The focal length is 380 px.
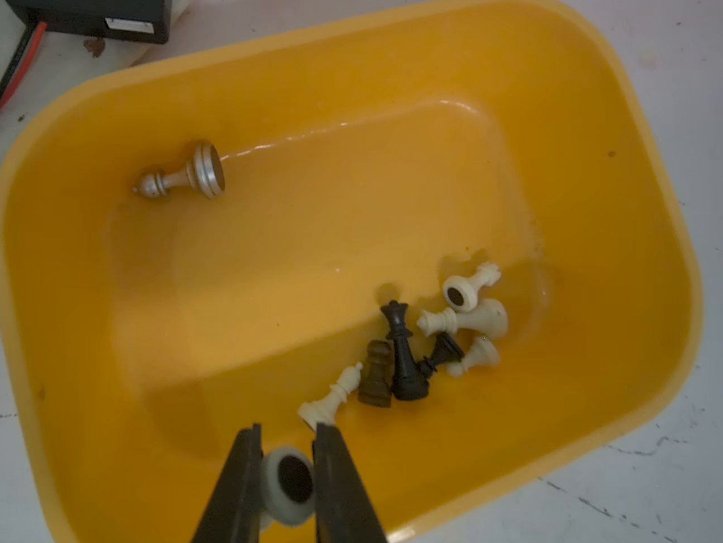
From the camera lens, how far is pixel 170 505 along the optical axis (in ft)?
0.465

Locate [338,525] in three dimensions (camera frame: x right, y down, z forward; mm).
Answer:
(-5, 40, 69)

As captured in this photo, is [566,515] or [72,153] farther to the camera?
[566,515]

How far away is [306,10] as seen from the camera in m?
0.197

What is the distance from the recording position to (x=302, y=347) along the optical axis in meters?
0.186

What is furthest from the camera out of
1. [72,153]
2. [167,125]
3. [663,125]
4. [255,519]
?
[663,125]

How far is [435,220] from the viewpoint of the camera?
0.211 metres

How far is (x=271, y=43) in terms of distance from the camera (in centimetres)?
12.4

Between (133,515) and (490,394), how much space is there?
0.155 metres

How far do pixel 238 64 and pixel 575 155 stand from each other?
0.160 metres

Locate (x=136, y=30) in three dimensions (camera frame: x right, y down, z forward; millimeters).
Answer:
(-103, -104, 149)

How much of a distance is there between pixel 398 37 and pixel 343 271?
101mm

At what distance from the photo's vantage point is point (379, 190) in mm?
201

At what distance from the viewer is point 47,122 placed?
0.329 feet

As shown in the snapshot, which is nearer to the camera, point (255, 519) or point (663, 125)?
point (255, 519)

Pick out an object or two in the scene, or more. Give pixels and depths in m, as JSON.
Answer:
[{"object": "black-and-white huddle", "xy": [416, 345], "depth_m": 0.204}]

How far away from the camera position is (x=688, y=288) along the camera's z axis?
0.176 m

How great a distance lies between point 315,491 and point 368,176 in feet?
0.486
